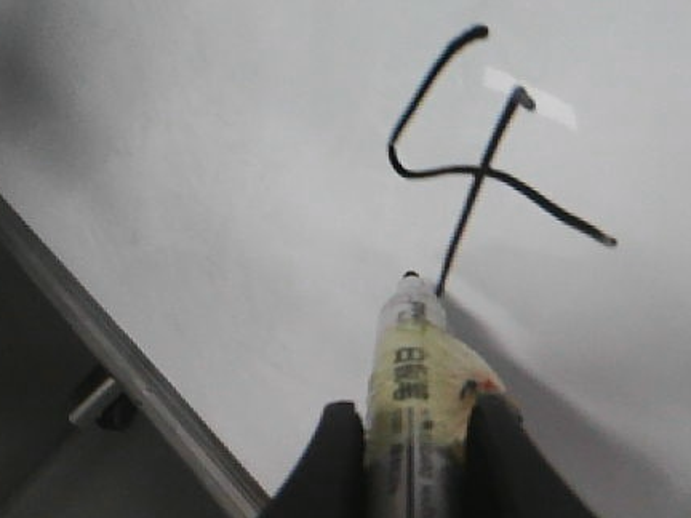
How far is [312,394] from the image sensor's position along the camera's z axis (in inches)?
9.98

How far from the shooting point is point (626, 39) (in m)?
0.16

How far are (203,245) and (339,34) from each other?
0.10m

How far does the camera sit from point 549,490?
3.39 inches

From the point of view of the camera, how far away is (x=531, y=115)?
178mm

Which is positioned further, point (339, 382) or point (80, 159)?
point (80, 159)

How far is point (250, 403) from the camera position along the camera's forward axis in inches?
11.04

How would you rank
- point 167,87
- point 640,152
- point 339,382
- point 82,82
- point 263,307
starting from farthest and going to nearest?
point 82,82 → point 167,87 → point 263,307 → point 339,382 → point 640,152

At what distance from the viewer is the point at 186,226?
0.968 ft

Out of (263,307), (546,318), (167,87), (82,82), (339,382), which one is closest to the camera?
(546,318)

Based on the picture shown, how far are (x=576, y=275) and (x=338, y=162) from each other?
8.4 centimetres

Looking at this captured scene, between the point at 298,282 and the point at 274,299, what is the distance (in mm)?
15

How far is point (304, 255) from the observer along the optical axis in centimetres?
24.7

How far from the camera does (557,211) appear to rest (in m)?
0.18

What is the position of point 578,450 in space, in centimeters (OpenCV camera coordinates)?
(5.5, 4.5, 18.2)

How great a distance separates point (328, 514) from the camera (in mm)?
84

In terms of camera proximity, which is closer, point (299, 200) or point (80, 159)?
point (299, 200)

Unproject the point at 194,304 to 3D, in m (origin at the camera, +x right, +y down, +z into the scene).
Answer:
(-0.056, 0.017, 0.298)

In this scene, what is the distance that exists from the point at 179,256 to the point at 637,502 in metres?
0.19

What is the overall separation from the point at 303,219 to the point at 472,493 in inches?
6.15

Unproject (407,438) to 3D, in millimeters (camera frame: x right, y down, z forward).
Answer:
(8, 24, 106)

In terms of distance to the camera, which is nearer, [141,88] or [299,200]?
[299,200]

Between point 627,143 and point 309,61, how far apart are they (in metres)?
0.11
